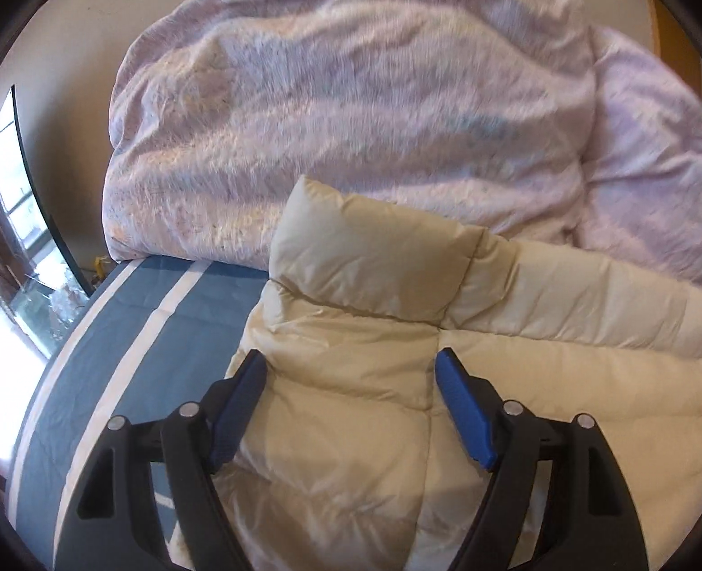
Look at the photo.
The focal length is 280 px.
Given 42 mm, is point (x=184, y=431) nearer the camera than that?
Nope.
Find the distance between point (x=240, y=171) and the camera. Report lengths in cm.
22.4
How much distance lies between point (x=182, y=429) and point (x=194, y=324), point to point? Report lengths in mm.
191
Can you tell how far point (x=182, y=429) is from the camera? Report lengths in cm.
6.1
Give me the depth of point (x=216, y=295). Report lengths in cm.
25.2
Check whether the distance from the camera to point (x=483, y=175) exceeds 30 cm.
Nope.
